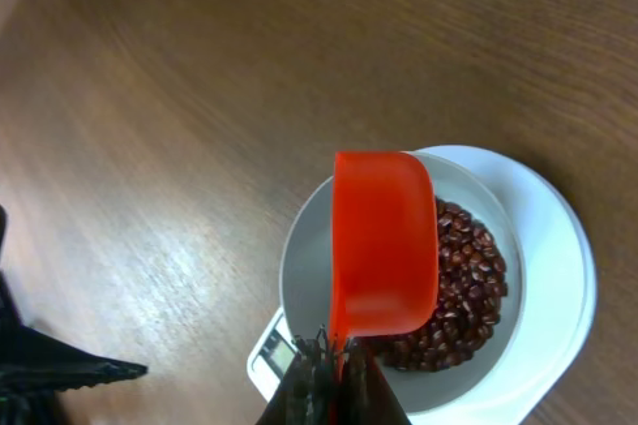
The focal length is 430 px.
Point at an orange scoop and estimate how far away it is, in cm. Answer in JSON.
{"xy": [385, 201], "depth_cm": 10.6}
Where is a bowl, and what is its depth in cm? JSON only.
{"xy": [425, 390], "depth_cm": 19.5}
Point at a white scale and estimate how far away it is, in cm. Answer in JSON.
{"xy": [559, 300], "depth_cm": 20.2}
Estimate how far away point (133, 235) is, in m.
0.43
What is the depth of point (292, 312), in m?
0.22
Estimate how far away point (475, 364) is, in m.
0.20
